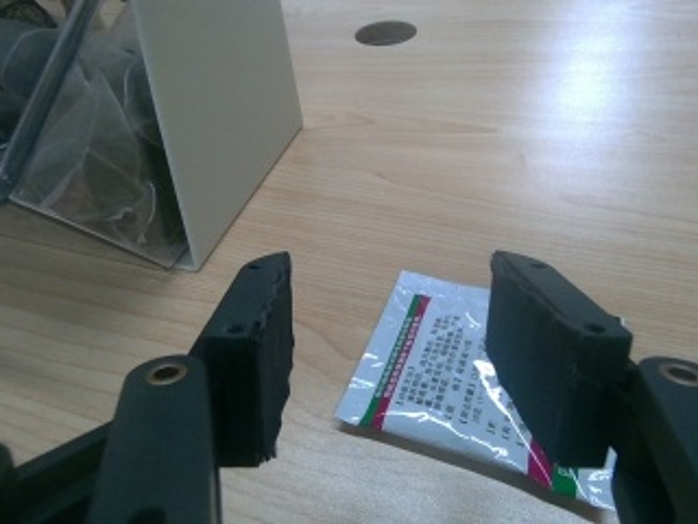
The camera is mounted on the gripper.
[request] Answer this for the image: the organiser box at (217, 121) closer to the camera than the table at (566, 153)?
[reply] Yes.
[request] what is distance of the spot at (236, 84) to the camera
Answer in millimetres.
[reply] 221 millimetres.
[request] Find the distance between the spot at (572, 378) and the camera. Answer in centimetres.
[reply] 6.9 centimetres.
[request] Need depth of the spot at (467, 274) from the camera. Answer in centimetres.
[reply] 19.9 centimetres.
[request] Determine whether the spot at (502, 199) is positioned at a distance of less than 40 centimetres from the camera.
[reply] Yes.
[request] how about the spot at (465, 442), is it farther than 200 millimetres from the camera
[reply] No.
